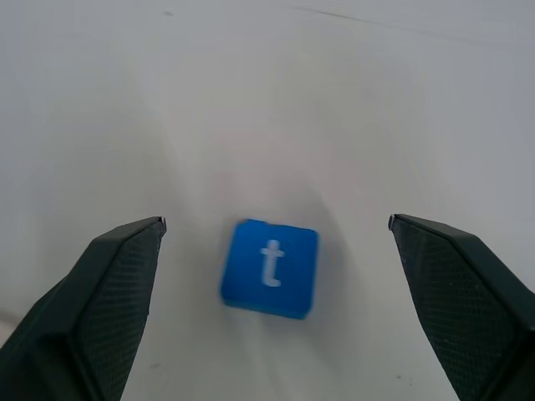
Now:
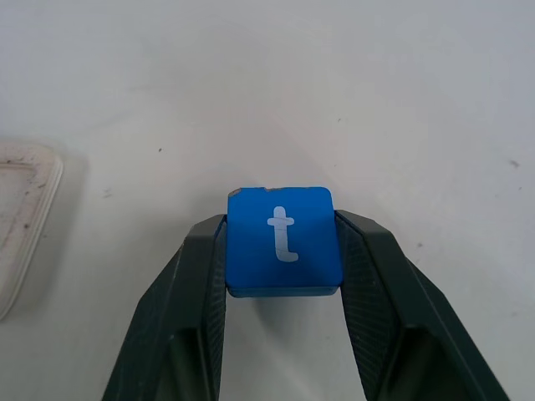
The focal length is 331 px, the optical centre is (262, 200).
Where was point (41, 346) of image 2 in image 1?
out of view
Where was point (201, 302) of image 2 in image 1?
on the gripper
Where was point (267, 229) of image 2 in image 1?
moved
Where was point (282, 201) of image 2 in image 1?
moved
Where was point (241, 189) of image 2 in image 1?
moved
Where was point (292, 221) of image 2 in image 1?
moved
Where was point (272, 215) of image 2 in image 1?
moved
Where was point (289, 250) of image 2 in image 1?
moved
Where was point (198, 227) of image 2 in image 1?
on the gripper
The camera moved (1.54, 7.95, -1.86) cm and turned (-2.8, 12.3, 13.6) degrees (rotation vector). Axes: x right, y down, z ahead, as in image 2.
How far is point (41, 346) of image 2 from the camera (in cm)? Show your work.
Same point in image 1: out of view, so can't triangulate
Estimated depth: about 9.4 cm
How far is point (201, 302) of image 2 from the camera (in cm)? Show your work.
Same point in image 1: it moves with the camera, so can't triangulate
Estimated depth: about 6.1 cm
